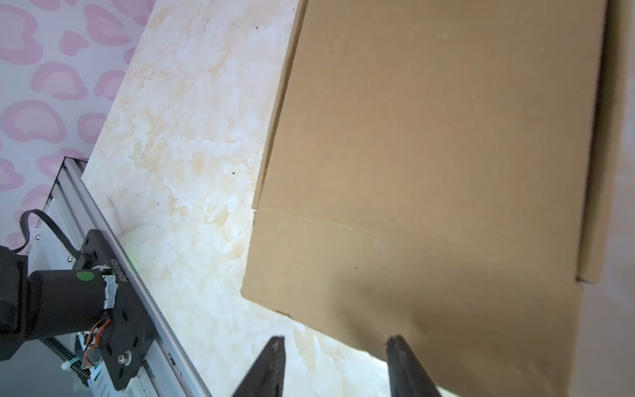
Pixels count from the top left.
- the pink patterned wall at (24,50) camera depth: 17 inches
- far object the metal rail at (97,223) vs the box at (427,151): The metal rail
- point (460,15) depth from viewpoint: 4 inches
- camera range to point (125,175): 15 inches
- point (503,234) camera distance: 4 inches
